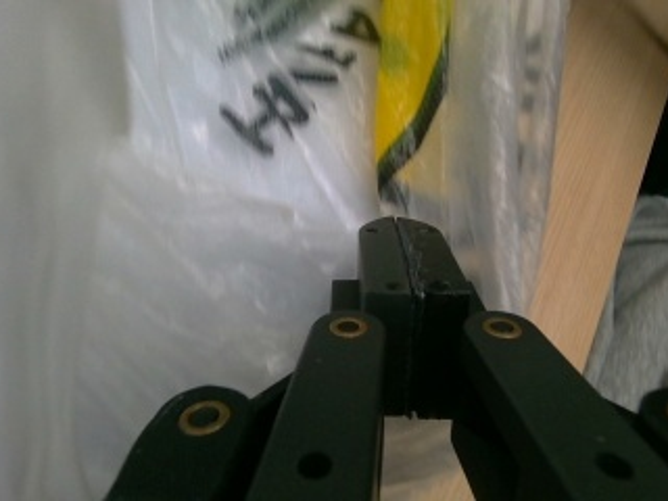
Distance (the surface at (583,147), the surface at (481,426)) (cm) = 16.7
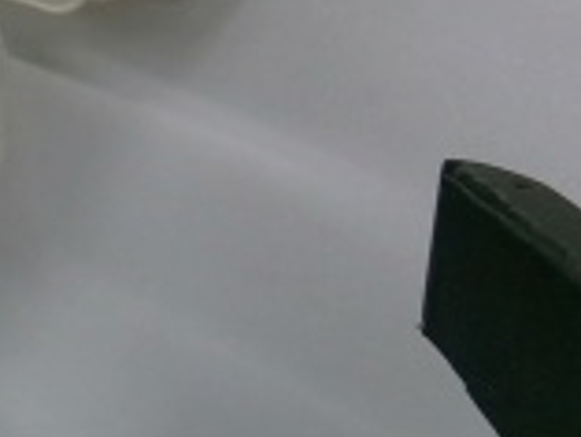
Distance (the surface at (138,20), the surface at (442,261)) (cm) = 14.0
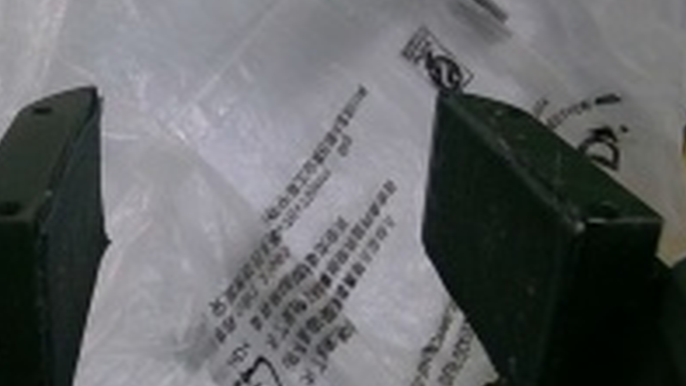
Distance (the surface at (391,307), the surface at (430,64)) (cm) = 7.7
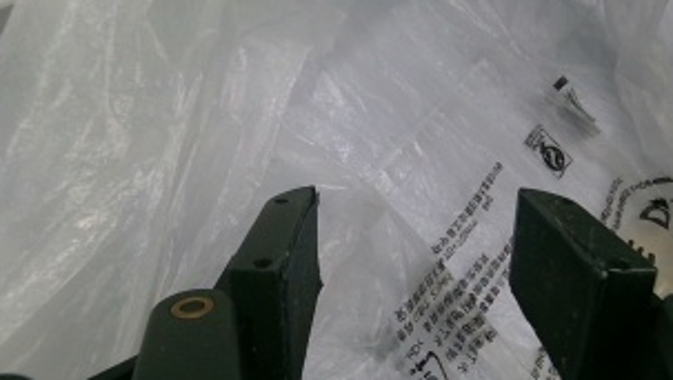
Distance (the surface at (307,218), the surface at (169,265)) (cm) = 5.0
